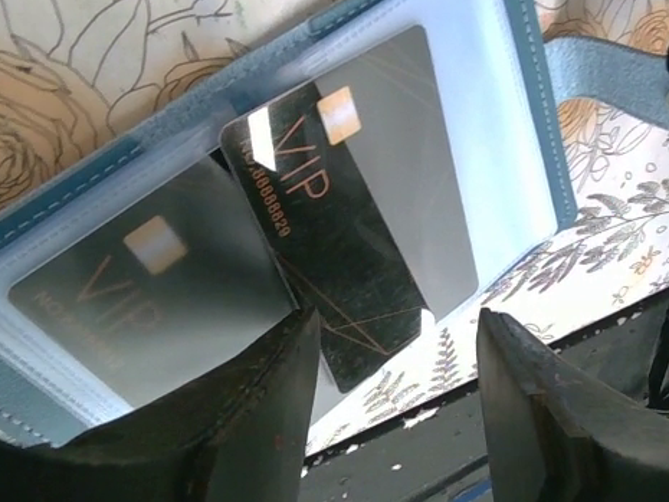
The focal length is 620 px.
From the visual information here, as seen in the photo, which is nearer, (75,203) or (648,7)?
(75,203)

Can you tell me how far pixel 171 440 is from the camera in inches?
2.87

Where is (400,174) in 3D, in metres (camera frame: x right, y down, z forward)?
(0.017, -0.019, 0.151)

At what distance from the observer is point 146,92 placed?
128mm

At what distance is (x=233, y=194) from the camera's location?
0.133 metres

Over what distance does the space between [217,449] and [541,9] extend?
148mm

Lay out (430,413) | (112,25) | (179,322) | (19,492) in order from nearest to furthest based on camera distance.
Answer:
(19,492) → (112,25) → (179,322) → (430,413)

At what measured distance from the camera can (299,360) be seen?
0.390 ft

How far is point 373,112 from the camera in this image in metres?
0.141

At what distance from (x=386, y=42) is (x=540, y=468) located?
97 mm

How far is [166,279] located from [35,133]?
0.121 feet

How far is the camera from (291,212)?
14.0 cm

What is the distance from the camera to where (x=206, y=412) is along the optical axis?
8.5cm

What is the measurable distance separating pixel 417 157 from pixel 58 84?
3.09 inches

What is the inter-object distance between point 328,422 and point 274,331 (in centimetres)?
8.2

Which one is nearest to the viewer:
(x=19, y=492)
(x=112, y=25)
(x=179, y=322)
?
(x=19, y=492)

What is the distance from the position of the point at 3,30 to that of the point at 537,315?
18.9cm

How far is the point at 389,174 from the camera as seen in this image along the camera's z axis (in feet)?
0.491

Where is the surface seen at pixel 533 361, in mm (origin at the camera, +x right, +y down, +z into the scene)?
(34, 19, 103)

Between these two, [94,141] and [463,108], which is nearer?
[94,141]

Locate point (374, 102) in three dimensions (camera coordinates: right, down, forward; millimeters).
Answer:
(9, -33, 140)

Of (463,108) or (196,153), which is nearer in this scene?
(196,153)

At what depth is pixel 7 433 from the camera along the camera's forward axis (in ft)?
0.462
